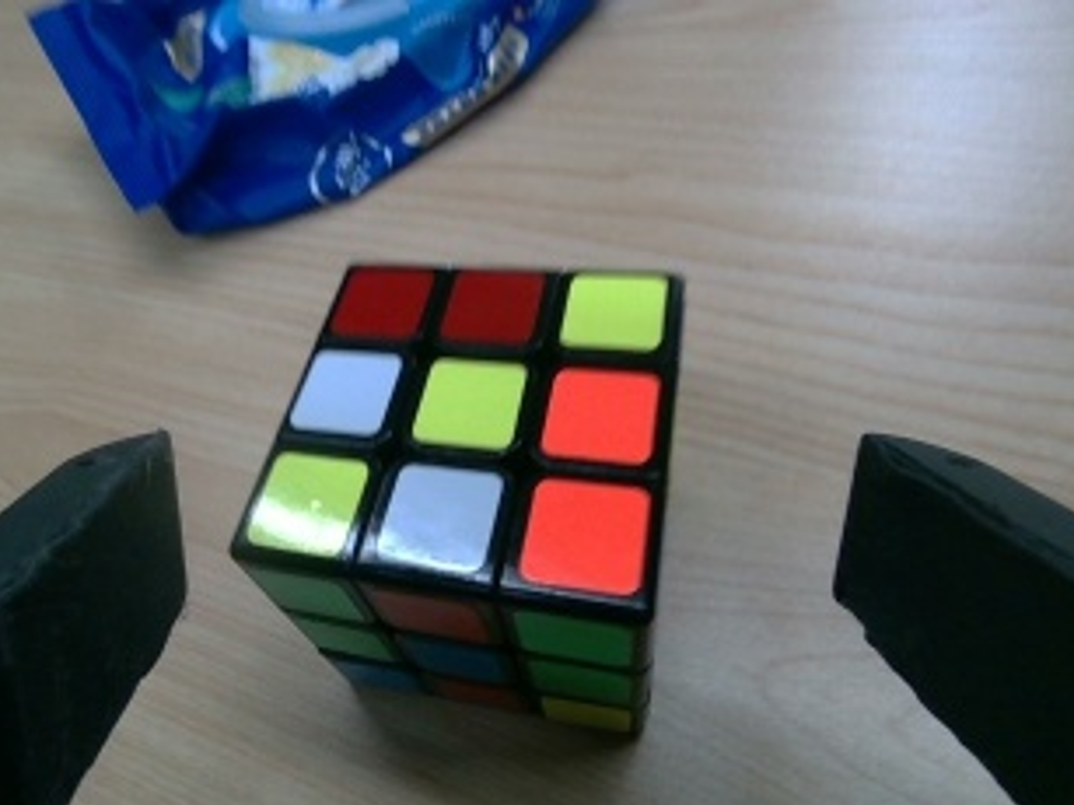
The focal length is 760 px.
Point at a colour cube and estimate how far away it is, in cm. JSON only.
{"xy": [446, 540], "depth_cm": 9.6}
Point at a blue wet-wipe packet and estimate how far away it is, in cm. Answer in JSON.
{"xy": [260, 103], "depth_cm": 22.7}
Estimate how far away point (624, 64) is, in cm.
24.8
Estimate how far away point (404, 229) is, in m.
0.221
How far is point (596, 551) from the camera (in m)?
0.092
